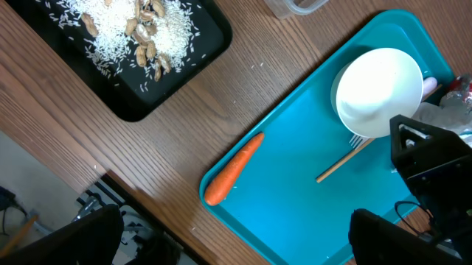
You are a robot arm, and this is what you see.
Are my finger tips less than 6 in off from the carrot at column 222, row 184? No
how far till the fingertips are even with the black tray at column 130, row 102 255 mm
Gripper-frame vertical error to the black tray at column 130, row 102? Down: 39 mm
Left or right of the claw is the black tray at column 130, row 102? Left
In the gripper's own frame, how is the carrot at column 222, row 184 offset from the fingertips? Left: 22 mm / down: 155 mm / forward: 218 mm
